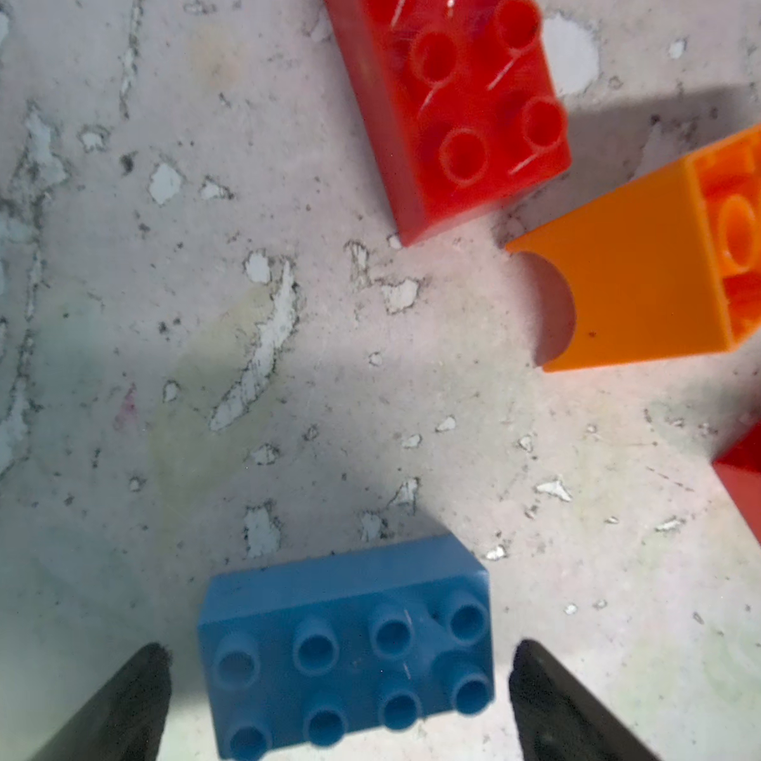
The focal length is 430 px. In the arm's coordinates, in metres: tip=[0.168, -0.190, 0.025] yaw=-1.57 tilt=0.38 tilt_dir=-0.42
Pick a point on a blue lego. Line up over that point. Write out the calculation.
Blue lego: pixel (347, 646)
Going straight down, the gripper lands at: (338, 649)
Error right in the image ≈ 0.001 m
Error up in the image ≈ 0.005 m
Image right, in the arm's axes = (cos(yaw), sin(yaw)) = (cos(-1.57), sin(-1.57)) = (0.001, -1.000)
Image up, in the arm's axes = (-sin(yaw), cos(yaw)) = (1.000, 0.001)
Move = error right × image right + error up × image up = 0.001 × (0.001, -1.000) + 0.005 × (1.000, 0.001) = (0.005, -0.001) m
Target = tip + move = (0.168, -0.190) + (0.005, -0.001) = (0.173, -0.191) m
Length of the move = √(0.005² + (-0.001)²) = 0.005 m
Lined up to begin with (within 0.02 m)? 0.005 < 0.02, so yes
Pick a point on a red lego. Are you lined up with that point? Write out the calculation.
Red lego: pixel (455, 112)
Going straight down, the gripper lands at: (338, 649)
Error right in the image ≈ 0.022 m
Error up in the image ≈ 0.102 m
Image right, in the arm's axes = (cos(yaw), sin(yaw)) = (cos(-1.57), sin(-1.57)) = (0.001, -1.000)
Image up, in the arm's axes = (-sin(yaw), cos(yaw)) = (1.000, 0.001)
Move = error right × image right + error up × image up = 0.022 × (0.001, -1.000) + 0.102 × (1.000, 0.001) = (0.102, -0.022) m
Target = tip + move = (0.168, -0.190) + (0.102, -0.022) = (0.270, -0.212) m
Length of the move = √(0.102² + (-0.022)²) = 0.104 m
Lined up (within 0.02 m)? 0.104 ≥ 0.02, so no
